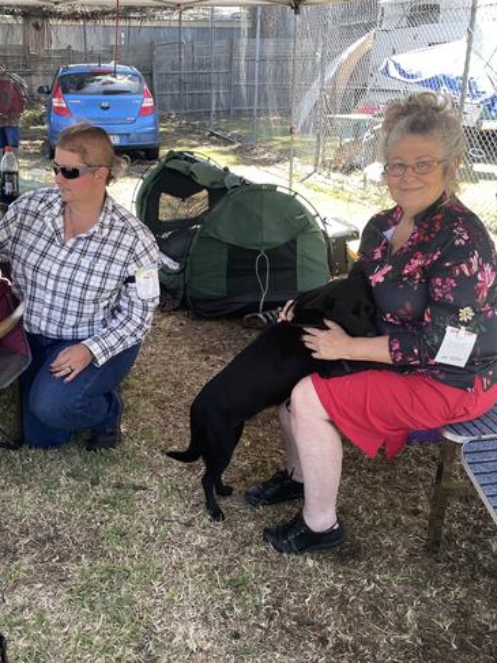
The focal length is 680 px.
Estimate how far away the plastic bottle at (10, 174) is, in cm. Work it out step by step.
Edges: (8, 146), (11, 196)
Real span ≈ 34.9 cm
Span in pixels = sqrt((11 - 8)^2 + (196 - 146)^2) = 50 px
Distance = focal length * real span / span in pixels = 680 * 34.9 / 50 = 474.6 cm
